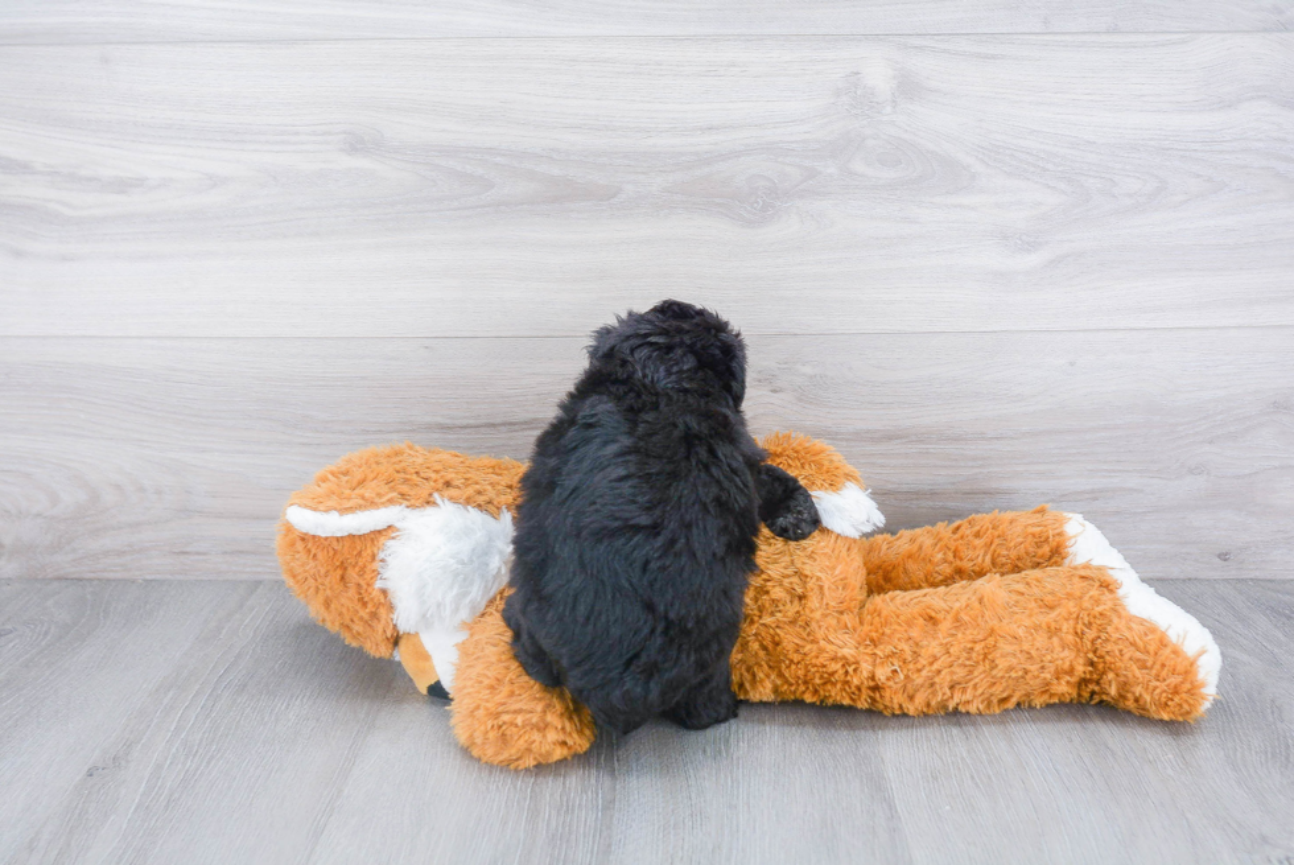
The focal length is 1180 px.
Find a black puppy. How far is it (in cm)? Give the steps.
Location: (646, 522)
Edge pixels: (614, 728), (681, 304)
Apparent size = √((681 − 614)² + (728 − 304)²) = 429 px
True size ≈ 25.8 cm
Depth = focal length × true size / apparent size = 1180 × 25.8 / 429 = 71.0 cm
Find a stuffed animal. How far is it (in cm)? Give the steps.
Location: (800, 605)
Edge pixels: (285, 572), (1210, 638)
Apparent size = √((1210 − 285)² + (638 − 572)²) = 927 px
True size ≈ 61.6 cm
Depth = focal length × true size / apparent size = 1180 × 61.6 / 927 = 78.4 cm
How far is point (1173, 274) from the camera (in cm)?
89.5
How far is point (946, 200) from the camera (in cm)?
88.2
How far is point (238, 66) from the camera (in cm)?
88.1
